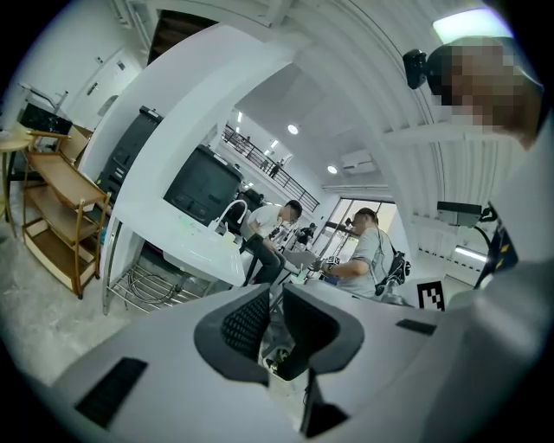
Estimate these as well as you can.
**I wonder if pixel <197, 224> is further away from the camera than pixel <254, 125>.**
No

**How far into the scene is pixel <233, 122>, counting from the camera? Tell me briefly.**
Maybe 4665 mm.

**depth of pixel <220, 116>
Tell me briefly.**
About 787 mm.

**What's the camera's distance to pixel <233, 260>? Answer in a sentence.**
That's 754 mm.

